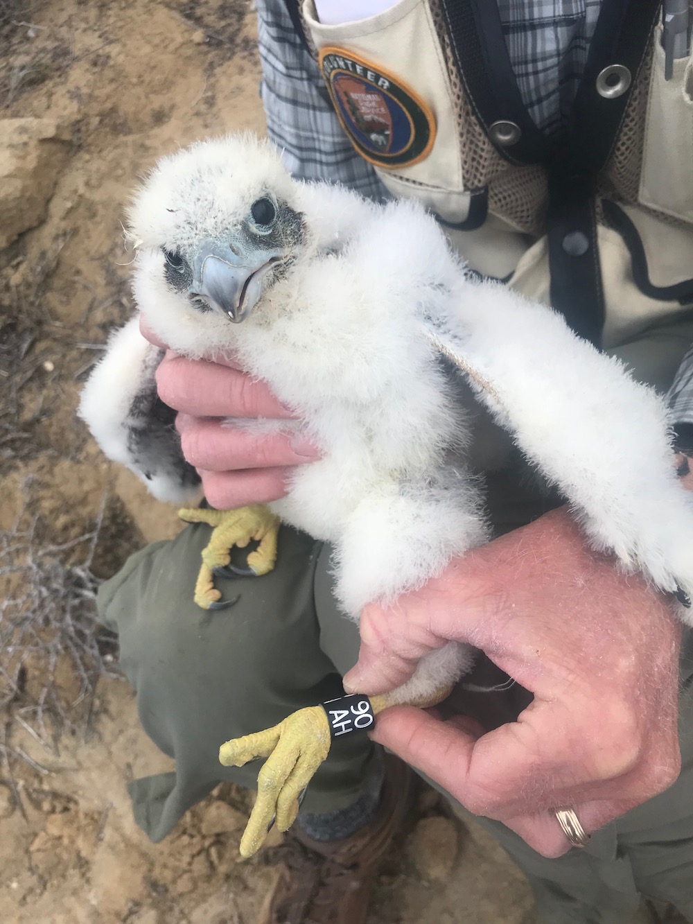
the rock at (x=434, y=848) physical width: 3.5 cm
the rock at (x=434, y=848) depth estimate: 45.4 cm
